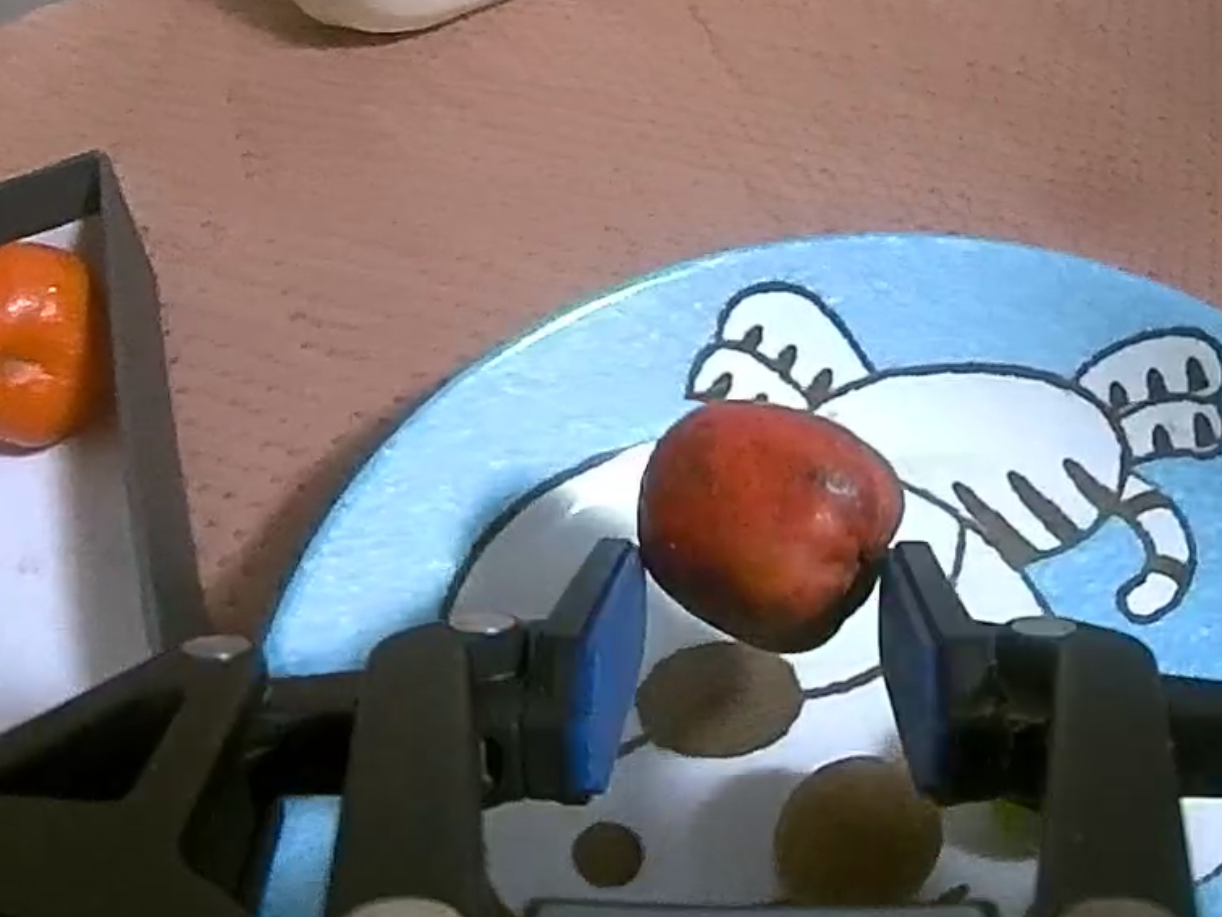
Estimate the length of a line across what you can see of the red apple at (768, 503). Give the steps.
Actual size ≈ 3.0 cm
Endpoints: (715, 628), (809, 410)
Size in pixels = √((809 − 715)² + (628 − 410)²) = 237 px
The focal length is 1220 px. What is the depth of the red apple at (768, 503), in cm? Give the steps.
Distance from the camera = focal length × actual size / size in pixels = 1220 × 3.0 / 237 = 15.4 cm
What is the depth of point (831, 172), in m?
0.299
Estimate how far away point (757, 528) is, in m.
0.145
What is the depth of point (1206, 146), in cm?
31.3
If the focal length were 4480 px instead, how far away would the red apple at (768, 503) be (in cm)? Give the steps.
Distance from the camera = focal length × actual size / size in pixels = 4480 × 3.0 / 237 = 56.7 cm
